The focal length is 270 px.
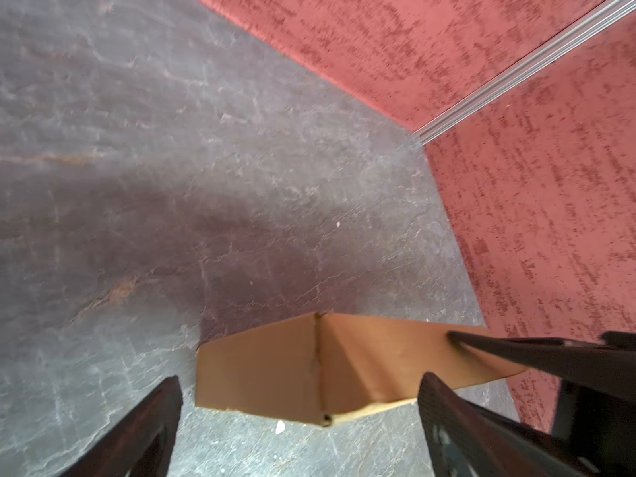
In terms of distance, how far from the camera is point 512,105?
27.12 inches

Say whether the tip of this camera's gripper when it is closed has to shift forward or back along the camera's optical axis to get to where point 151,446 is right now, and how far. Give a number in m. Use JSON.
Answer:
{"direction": "back", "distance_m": 0.017}

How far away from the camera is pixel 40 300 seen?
0.506 feet

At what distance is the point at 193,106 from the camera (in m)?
0.281

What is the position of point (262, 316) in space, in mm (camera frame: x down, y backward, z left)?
(70, -259, 55)

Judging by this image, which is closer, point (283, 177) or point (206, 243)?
point (206, 243)

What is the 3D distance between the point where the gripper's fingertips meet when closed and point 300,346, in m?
0.028

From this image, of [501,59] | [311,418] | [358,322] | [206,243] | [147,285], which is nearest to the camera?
[311,418]

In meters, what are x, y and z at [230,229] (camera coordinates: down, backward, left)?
(-0.008, -0.264, 0.089)

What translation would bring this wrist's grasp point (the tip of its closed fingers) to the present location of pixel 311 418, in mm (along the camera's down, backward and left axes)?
(18, -16, -4)

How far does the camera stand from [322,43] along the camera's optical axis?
0.474 m

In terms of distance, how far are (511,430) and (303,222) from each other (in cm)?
25.2

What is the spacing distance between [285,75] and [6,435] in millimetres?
459

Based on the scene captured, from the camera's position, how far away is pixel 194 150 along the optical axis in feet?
0.868

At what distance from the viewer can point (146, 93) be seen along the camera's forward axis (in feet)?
0.809

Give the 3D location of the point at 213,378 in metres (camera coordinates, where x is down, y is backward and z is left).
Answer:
(0.089, -0.179, 0.072)

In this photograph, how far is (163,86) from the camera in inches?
10.32

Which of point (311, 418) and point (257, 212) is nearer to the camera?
point (311, 418)

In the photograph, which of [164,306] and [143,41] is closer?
[164,306]

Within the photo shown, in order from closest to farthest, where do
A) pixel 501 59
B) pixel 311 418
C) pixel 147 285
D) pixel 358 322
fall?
pixel 311 418
pixel 358 322
pixel 147 285
pixel 501 59

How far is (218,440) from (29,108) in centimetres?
26.7

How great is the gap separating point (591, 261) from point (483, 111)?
15.74 inches

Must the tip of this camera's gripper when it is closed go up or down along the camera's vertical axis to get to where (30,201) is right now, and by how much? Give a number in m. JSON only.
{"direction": "up", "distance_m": 0.073}

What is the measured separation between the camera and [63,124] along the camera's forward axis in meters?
0.191

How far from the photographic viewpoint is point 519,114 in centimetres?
67.9

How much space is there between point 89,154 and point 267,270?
6.93 inches

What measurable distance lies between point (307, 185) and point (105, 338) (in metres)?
0.272
